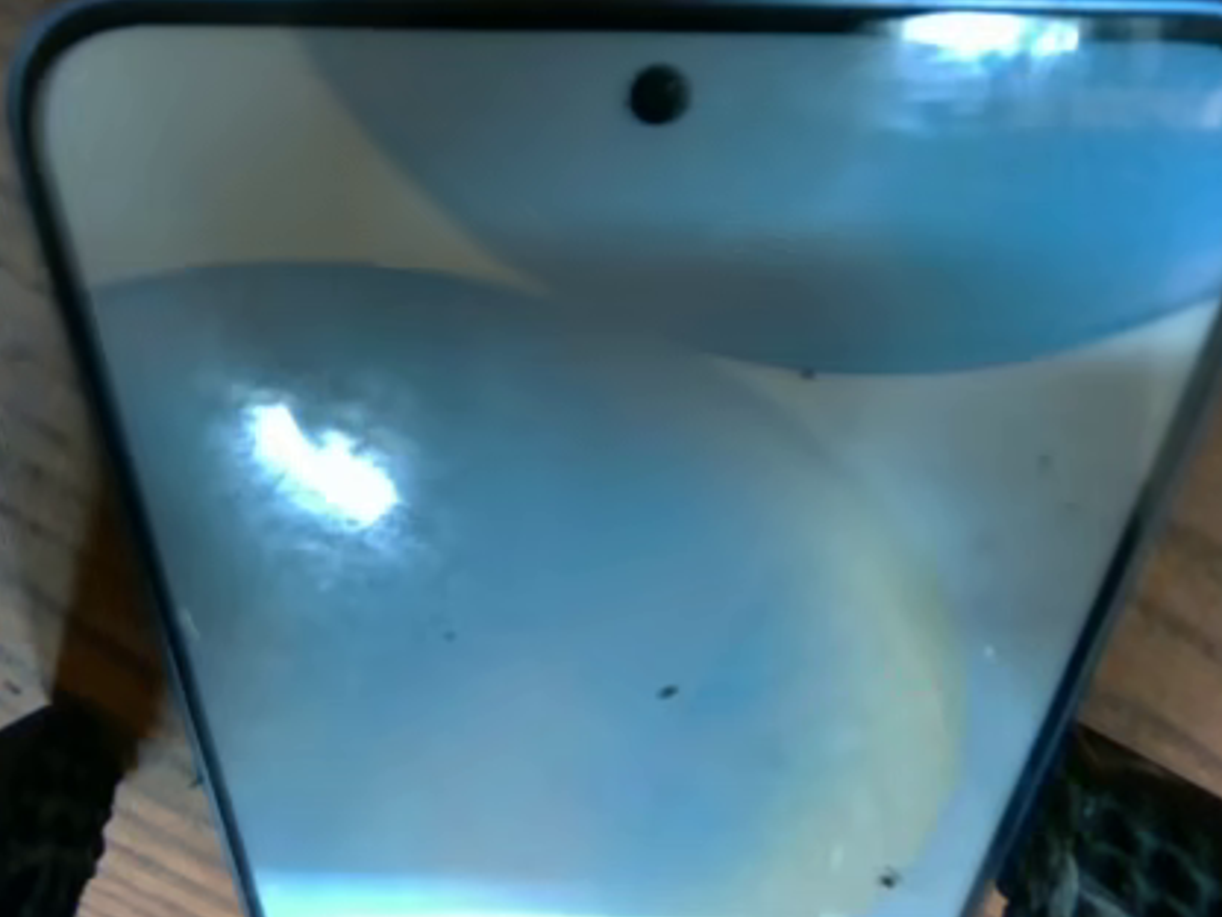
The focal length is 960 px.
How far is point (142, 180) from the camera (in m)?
0.061
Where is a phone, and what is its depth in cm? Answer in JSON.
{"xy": [656, 318], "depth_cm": 6.4}
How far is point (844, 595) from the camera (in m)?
0.076
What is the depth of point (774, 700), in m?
0.082
